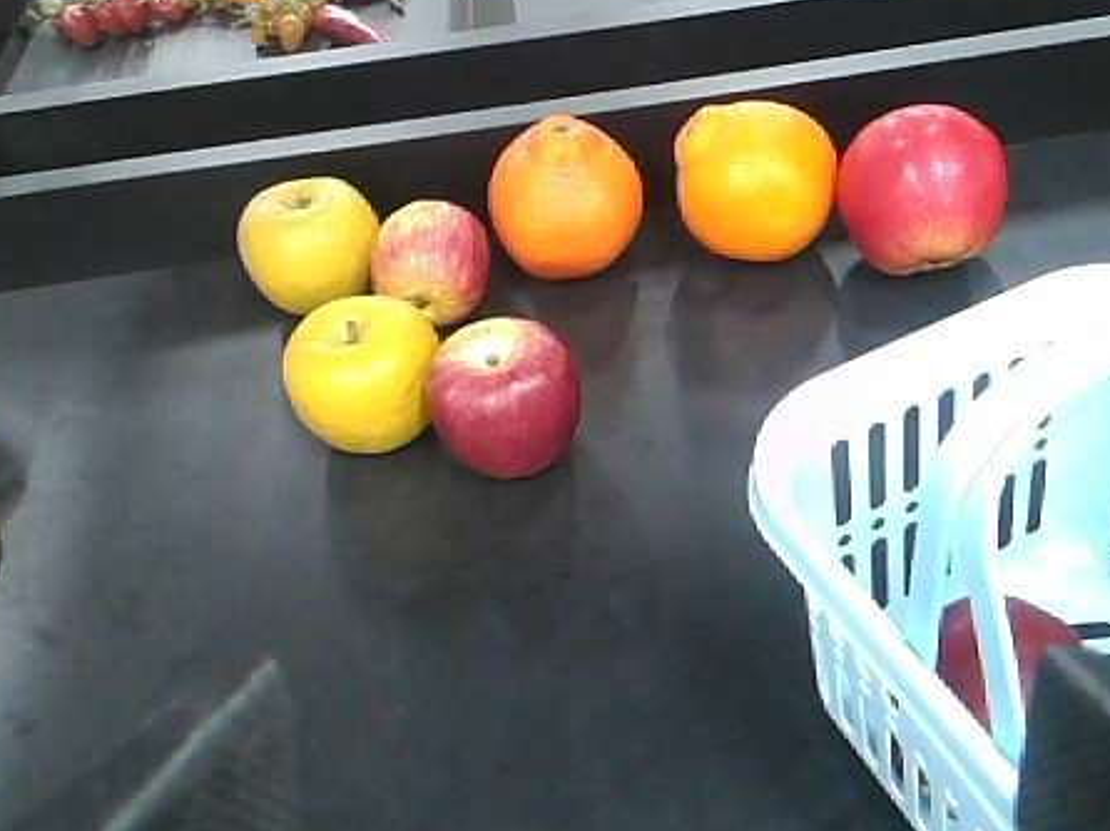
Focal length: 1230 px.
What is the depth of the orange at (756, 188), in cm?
68.1
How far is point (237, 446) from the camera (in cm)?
66.2
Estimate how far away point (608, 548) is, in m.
0.586
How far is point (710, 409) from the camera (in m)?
0.648
